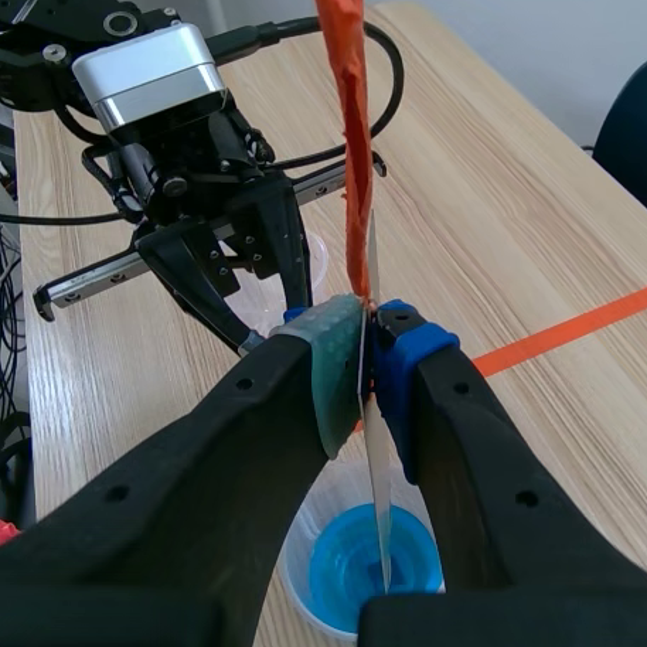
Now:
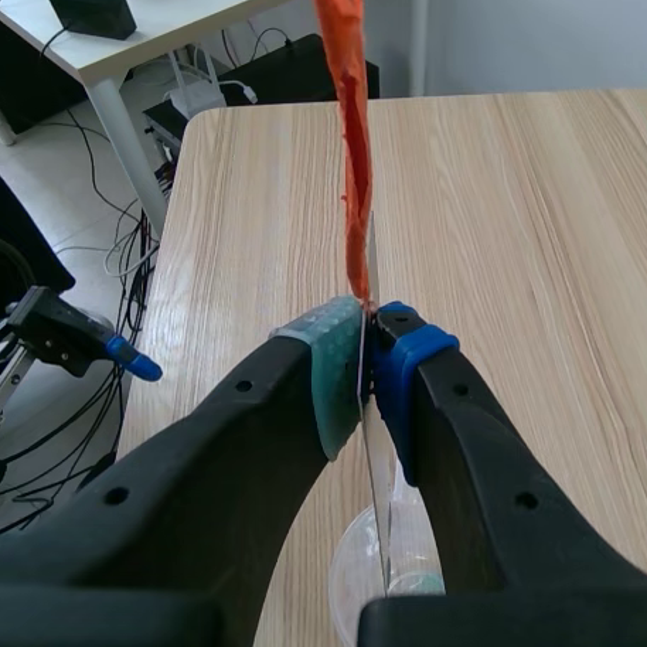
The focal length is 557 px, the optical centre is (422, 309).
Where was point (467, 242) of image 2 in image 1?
[279, 126]
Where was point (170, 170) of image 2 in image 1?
[9, 183]
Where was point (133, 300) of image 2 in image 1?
[4, 319]
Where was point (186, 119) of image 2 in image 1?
[10, 128]
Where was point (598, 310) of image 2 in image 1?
[385, 145]
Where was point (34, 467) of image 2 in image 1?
out of view
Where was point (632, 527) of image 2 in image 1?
[429, 257]
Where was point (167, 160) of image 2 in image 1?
[2, 175]
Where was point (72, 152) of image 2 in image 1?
out of view
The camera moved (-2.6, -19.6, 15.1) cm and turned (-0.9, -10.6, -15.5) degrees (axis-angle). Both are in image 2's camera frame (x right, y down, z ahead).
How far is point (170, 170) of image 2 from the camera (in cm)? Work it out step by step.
Match in image 1: (9, 183)
Lens distortion: too large to triangulate
Depth by eye ≈ 114.0 cm
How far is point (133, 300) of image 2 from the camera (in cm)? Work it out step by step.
Match in image 1: (4, 319)
Lens distortion: too large to triangulate
Depth by eye ≈ 125.3 cm
